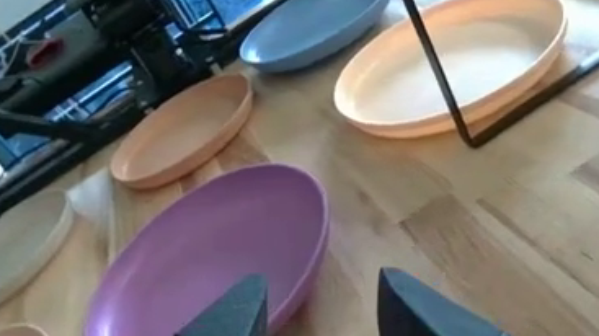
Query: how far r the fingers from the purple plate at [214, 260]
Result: About 11.8 inches.
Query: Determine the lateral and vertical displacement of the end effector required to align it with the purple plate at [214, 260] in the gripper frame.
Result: Left by 2.2 inches, then down by 5.0 inches.
